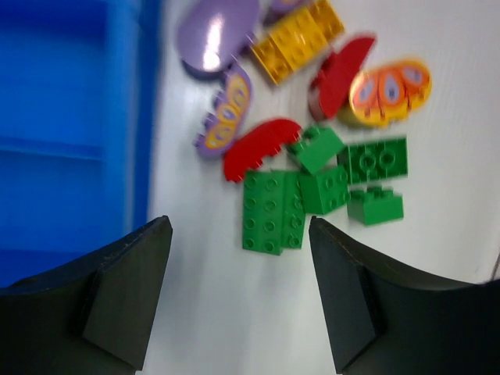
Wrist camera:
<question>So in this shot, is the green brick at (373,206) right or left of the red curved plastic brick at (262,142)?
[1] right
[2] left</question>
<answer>1</answer>
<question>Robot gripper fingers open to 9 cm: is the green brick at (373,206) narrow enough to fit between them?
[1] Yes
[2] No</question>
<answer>1</answer>
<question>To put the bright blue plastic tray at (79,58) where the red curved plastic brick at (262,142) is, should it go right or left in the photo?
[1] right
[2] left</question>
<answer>1</answer>
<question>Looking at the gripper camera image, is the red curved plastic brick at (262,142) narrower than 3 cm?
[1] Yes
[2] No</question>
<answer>1</answer>
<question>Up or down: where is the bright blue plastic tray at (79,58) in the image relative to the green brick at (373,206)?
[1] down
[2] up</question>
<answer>2</answer>
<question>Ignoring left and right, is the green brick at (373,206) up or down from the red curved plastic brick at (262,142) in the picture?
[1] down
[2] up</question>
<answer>1</answer>
